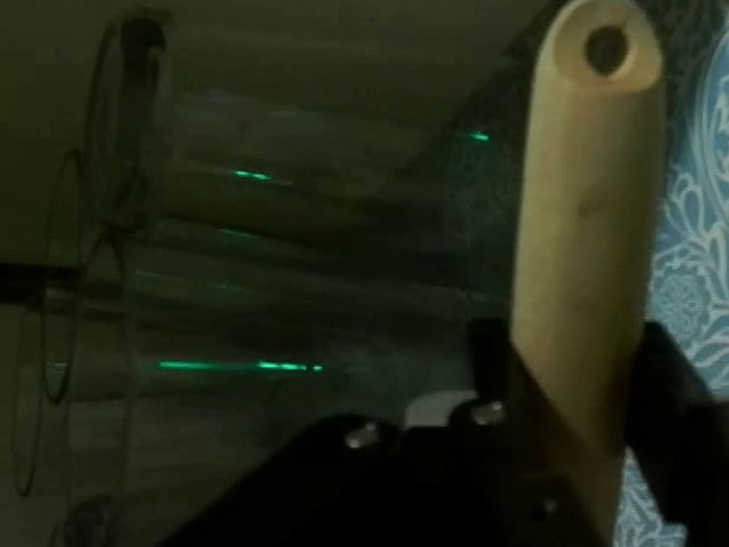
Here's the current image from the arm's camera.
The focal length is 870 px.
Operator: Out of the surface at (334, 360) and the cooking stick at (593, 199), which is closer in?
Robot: cooking stick at (593, 199)
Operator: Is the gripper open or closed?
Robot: It is closed around an object.
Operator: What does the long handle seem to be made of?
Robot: light-coloured wood
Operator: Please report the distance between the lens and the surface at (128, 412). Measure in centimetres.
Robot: 19.9
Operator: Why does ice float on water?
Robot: Ice is less dense than liquid water.
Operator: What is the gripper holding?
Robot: a handle with a hole in its end
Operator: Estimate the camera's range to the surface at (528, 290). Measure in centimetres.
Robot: 14.8
